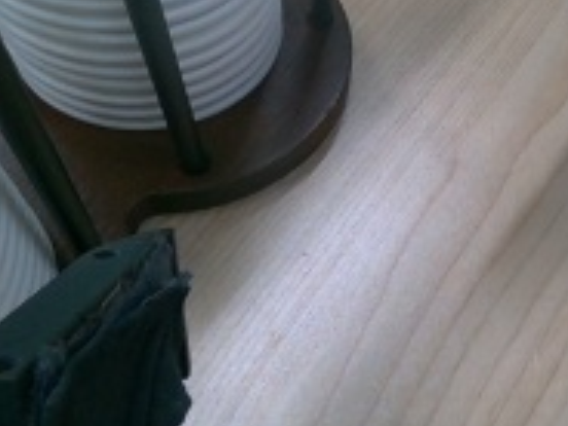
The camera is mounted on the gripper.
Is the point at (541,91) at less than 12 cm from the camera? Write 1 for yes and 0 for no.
0
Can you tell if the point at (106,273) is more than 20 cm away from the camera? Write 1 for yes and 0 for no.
0
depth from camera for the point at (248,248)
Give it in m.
The point at (248,248) sits about 0.187 m away.
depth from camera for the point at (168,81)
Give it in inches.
Close to 6.1 in.
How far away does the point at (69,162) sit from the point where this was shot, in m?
About 0.189 m from the camera.
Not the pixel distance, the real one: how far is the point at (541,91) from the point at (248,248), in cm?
roughly 11.0 cm
